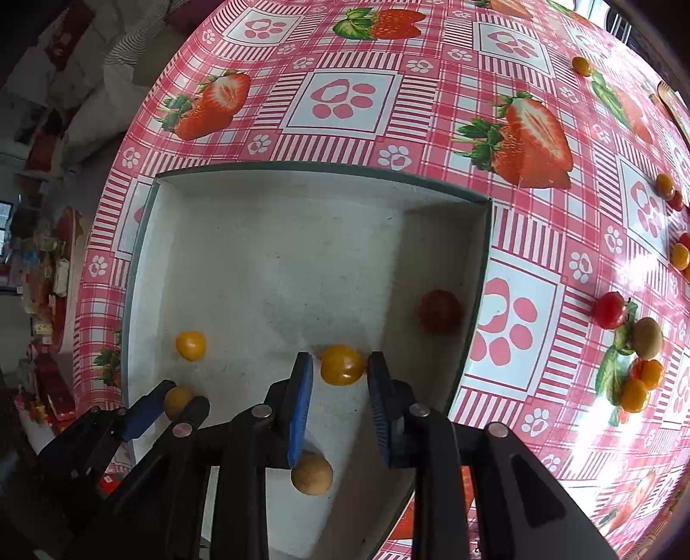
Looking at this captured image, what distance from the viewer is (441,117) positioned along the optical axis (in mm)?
131

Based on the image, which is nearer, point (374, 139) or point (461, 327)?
point (461, 327)

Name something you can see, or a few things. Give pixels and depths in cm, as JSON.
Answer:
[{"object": "desk", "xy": [345, 99], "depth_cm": 14.8}, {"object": "yellow tomato", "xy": [342, 364], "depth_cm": 11.6}]

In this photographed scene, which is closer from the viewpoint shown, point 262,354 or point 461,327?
point 461,327

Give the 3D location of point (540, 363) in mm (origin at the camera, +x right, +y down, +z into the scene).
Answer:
(111, 38, 111)

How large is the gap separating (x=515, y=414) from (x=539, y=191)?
12.9 centimetres

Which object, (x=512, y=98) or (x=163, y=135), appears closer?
(x=512, y=98)

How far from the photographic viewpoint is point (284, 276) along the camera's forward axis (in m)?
0.147

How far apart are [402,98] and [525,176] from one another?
9.4cm

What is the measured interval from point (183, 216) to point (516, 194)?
228mm

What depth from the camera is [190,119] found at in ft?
0.564

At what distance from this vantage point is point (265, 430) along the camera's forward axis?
0.217 feet

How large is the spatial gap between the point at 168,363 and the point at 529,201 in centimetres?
27.0

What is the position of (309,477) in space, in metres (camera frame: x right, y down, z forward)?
(-0.015, 0.097, 0.116)

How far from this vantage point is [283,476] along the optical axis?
142 mm

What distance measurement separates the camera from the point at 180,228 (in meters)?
0.174

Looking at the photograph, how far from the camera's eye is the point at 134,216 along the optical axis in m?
0.170

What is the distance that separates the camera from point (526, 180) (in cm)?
11.5
